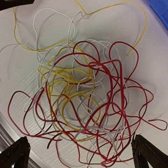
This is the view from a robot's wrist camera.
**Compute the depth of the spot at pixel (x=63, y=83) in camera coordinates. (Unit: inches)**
about 7.0 inches

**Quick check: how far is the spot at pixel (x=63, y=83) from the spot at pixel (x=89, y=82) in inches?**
about 1.5 inches

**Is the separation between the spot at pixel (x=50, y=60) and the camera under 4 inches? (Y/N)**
N

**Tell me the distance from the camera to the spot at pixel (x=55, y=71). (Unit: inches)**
about 6.9 inches

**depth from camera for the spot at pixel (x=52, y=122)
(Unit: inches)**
about 7.1 inches

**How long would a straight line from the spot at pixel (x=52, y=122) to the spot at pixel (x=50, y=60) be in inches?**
about 3.8 inches

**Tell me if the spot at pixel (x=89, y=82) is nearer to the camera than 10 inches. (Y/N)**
Y

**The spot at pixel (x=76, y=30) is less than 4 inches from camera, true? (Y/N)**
N

